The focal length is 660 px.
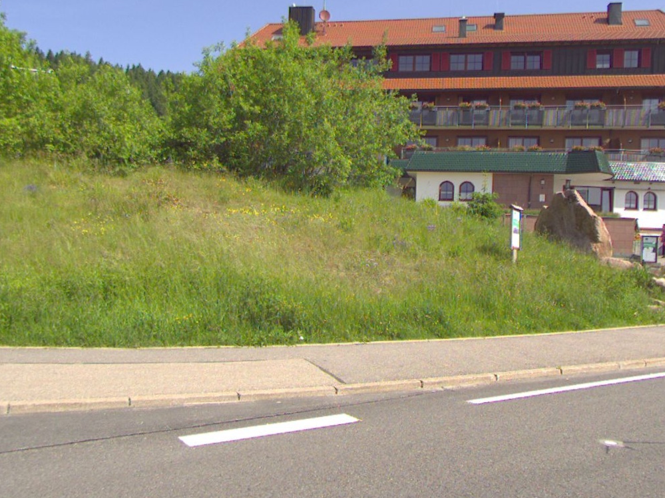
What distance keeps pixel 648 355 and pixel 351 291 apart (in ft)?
14.3

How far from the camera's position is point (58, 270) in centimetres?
981

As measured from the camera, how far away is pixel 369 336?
29.4 ft

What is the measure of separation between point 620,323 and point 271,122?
11.6m

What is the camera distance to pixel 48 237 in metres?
11.9

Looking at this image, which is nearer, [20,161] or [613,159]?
[20,161]

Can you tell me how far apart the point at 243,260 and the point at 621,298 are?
7.38 metres

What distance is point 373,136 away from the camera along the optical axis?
20.9m

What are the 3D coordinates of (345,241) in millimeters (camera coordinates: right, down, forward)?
(255, -150, 14171)

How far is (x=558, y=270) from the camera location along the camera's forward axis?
14.4m

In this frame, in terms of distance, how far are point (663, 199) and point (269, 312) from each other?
43264mm

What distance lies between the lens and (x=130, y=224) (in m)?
12.5

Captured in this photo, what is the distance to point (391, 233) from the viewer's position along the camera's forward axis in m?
14.7

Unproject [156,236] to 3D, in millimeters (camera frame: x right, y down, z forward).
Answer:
(-3363, -239, 12354)

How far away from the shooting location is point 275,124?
62.9ft

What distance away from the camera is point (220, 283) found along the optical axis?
973cm

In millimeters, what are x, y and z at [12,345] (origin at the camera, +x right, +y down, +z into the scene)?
(-3665, 1059, 7341)

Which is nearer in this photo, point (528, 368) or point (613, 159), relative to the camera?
point (528, 368)

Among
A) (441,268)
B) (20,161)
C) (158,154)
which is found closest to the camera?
(441,268)

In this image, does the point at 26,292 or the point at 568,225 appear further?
the point at 568,225

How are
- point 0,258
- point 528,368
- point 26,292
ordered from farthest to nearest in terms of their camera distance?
point 0,258 > point 26,292 > point 528,368

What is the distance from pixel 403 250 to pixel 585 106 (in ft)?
135

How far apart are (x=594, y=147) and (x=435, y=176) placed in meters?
9.45
